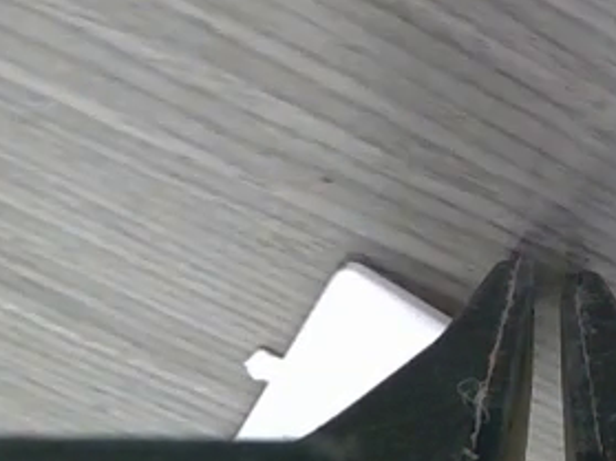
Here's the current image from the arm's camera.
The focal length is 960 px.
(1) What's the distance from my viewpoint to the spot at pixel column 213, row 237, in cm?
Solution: 15.6 centimeters.
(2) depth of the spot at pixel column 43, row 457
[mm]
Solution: 38 millimeters.
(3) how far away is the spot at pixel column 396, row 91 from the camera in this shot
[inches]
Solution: 5.5 inches.
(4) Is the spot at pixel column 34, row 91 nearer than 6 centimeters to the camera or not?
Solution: Nope.
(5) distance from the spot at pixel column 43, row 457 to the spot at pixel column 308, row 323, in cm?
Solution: 12.1 centimeters.
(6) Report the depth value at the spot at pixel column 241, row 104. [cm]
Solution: 14.5 centimeters.
